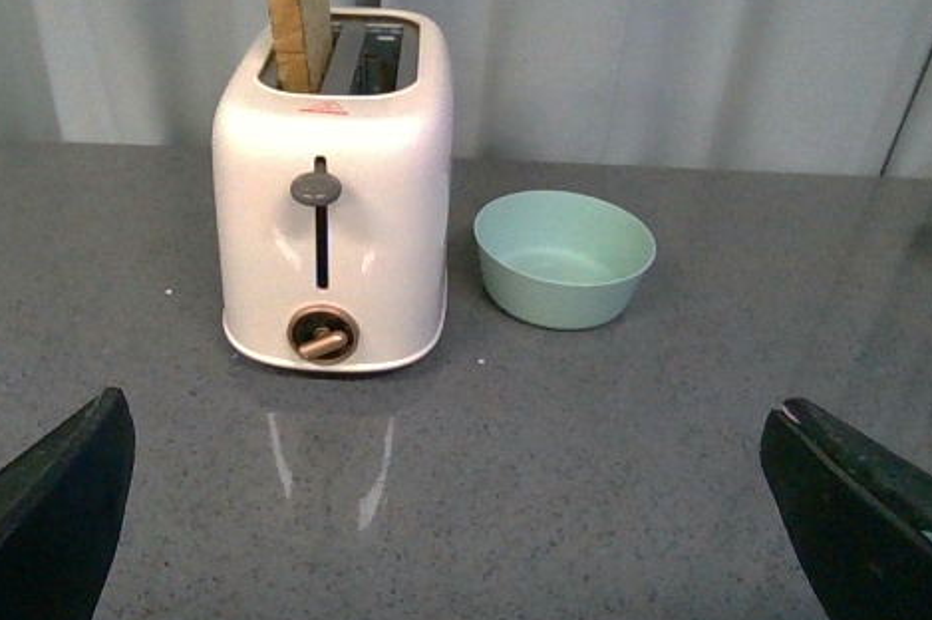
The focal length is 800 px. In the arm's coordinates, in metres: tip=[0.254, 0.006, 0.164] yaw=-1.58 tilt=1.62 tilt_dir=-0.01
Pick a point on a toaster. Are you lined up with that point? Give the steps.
Toaster: at (332, 215)
Spot straight below the gripper: below the image
Offset right in the image ≈ -0.024 m
Offset up in the image ≈ 0.279 m
Image right, in the arm's axes = (cos(yaw), sin(yaw)) = (cos(-1.58), sin(-1.58)) = (-0.009, -1.000)
Image up, in the arm's axes = (-sin(yaw), cos(yaw)) = (1.000, -0.009)
Move = offset right · image right + offset up · image up = -0.024 · (-0.009, -1.000) + 0.279 · (1.000, -0.009) = (0.279, 0.021) m
New position = tip + move = (0.254, 0.006) + (0.279, 0.021) = (0.533, 0.027) m
Length of the move = √(0.279² + 0.021²) = 0.280 m
Lined up (within 0.02 m)? 0.280 ≥ 0.02, so no
